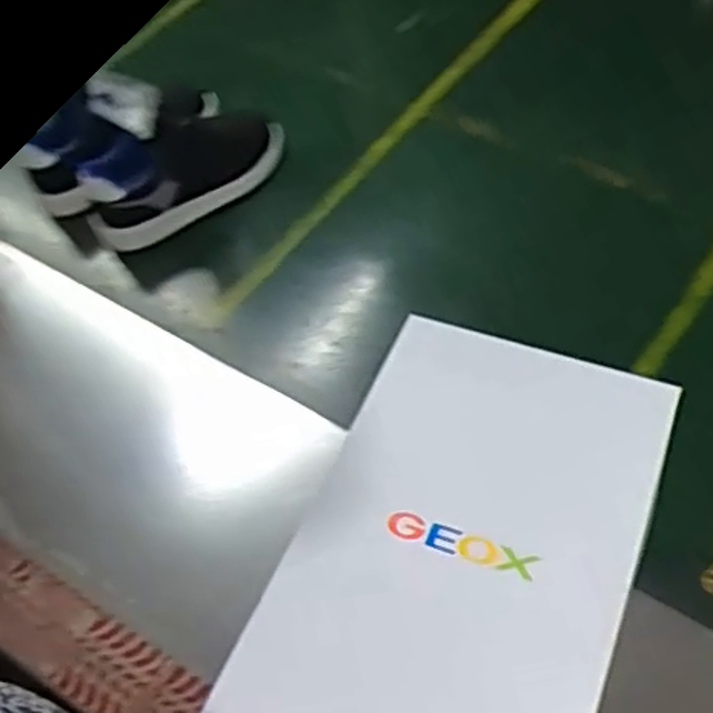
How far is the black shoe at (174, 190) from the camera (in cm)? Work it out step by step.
Opposite edges: (92, 225), (278, 124)
Actual span parallel to the image plane ≈ 20.4 cm
Span in pixels = √((278 − 92)² + (225 − 124)²) = 212 px
Focal length ≈ 860 px
Depth = focal length × actual span / span in pixels = 860 × 20.4 / 212 = 82.8 cm
